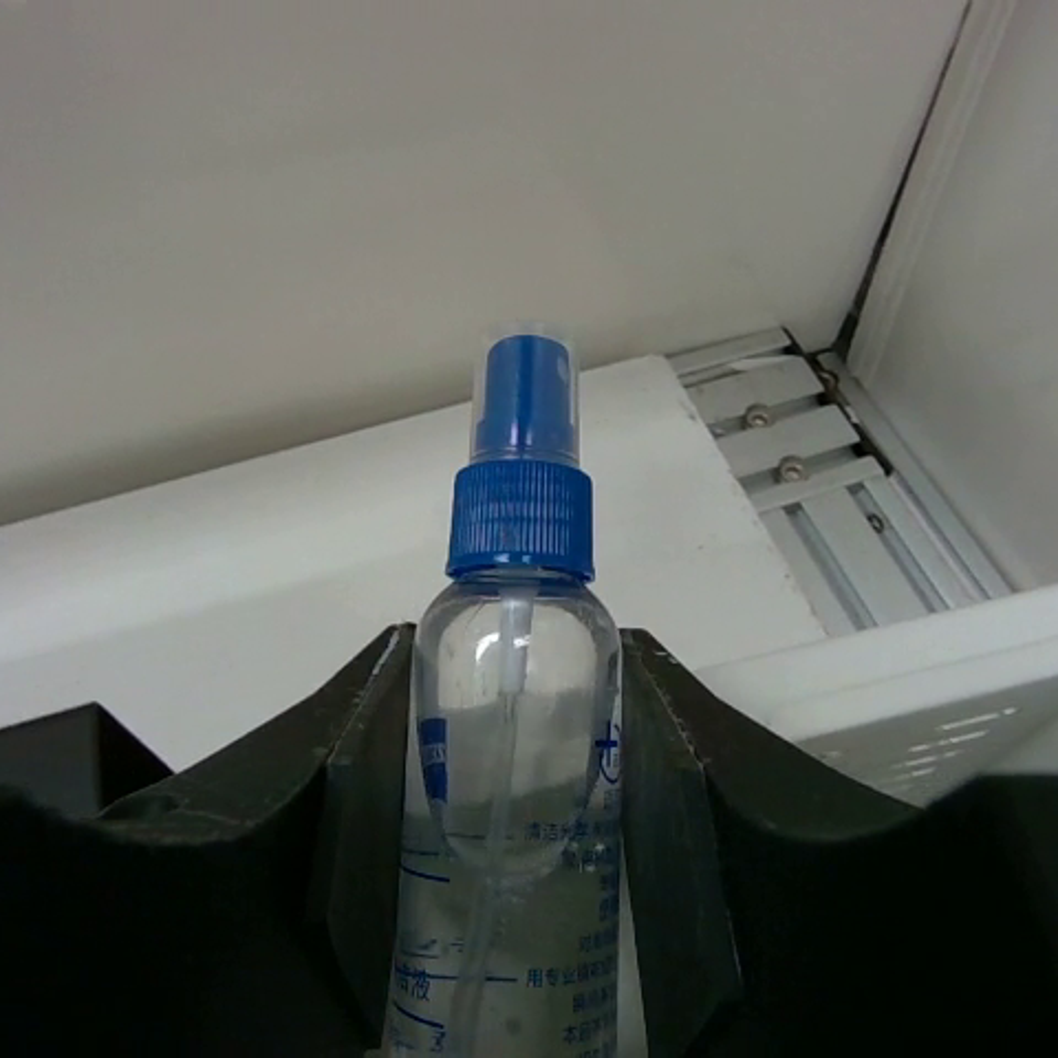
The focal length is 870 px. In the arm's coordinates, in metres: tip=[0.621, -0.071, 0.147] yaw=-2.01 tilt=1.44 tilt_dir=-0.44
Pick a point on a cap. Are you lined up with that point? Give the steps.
Cap: at (523, 501)
Where the gripper would land if lowered straight down: (513, 646)
Gap right in the picture ≈ 0.002 m
Gap up in the picture ≈ 0.008 m
Picture right, in the arm's axes = (cos(yaw), sin(yaw)) = (cos(-2.01), sin(-2.01)) = (-0.425, -0.905)
Picture up, in the arm's axes = (-sin(yaw), cos(yaw)) = (0.905, -0.425)
Move = gap right × picture right + gap up × picture up = 0.002 × (-0.425, -0.905) + 0.008 × (0.905, -0.425) = (0.006, -0.005) m
Goal = tip + move = (0.621, -0.071) + (0.006, -0.005) = (0.627, -0.076) m
Length of the move = √(0.006² + (-0.005)²) = 0.008 m
Lined up (within 0.02 m)? 0.008 < 0.02, so yes
